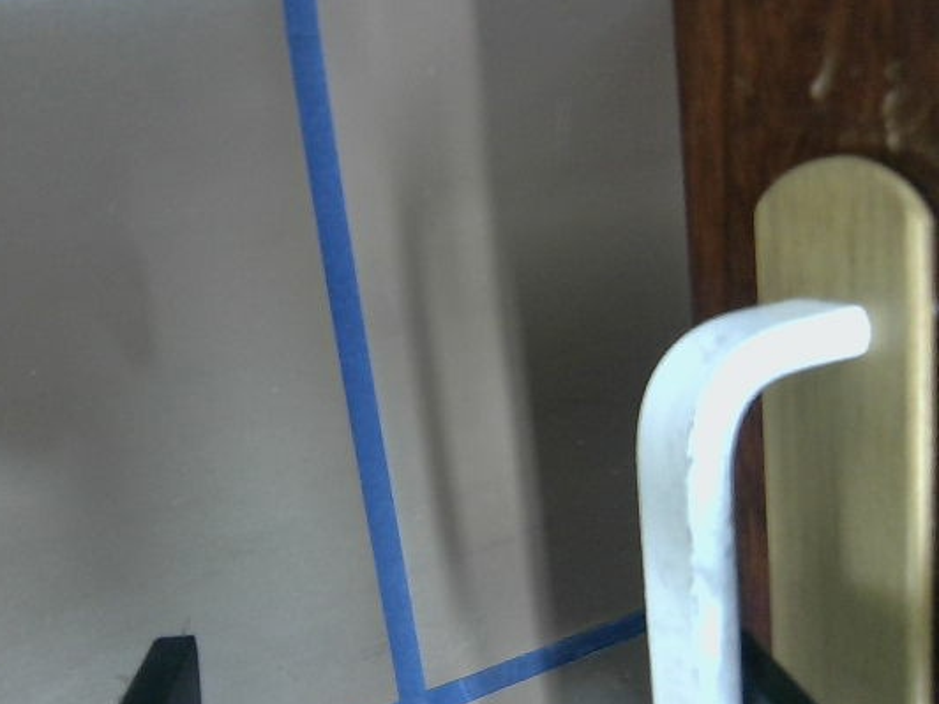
In the photo, the cream handle at pixel [692, 512] is found to the right of the gripper.
The camera sees the cream handle at pixel [692, 512] at a depth of 12.7 cm.
In the gripper's camera frame, the direction toward the cream handle at pixel [692, 512] is up.
